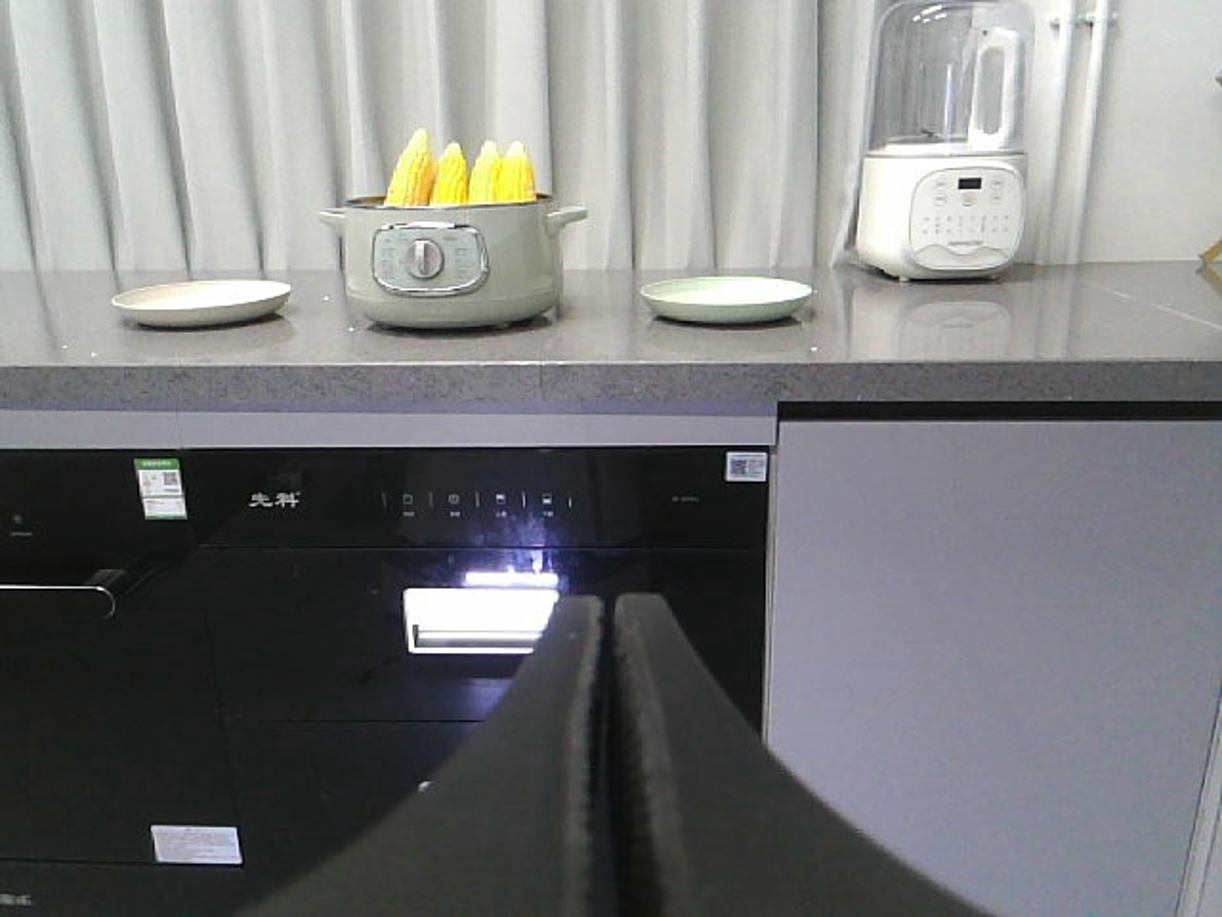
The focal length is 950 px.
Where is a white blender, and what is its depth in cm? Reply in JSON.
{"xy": [944, 199], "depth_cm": 123.9}
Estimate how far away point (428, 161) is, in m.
1.12
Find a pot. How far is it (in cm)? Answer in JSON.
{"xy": [464, 266], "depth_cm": 97.6}
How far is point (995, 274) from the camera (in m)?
1.30
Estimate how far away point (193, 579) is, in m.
1.00
